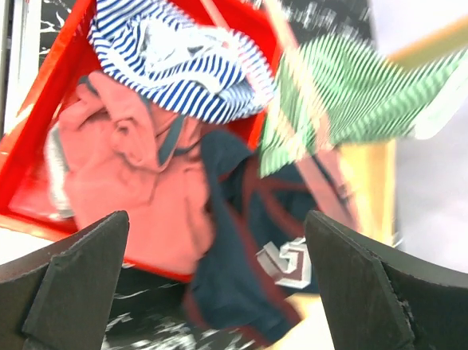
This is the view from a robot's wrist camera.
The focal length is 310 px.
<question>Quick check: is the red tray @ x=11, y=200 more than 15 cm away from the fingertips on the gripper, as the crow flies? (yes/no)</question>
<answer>Yes.</answer>
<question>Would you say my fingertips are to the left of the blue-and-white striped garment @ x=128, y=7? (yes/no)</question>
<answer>No.</answer>
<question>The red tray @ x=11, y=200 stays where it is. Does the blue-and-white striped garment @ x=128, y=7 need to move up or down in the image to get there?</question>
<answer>Down.</answer>
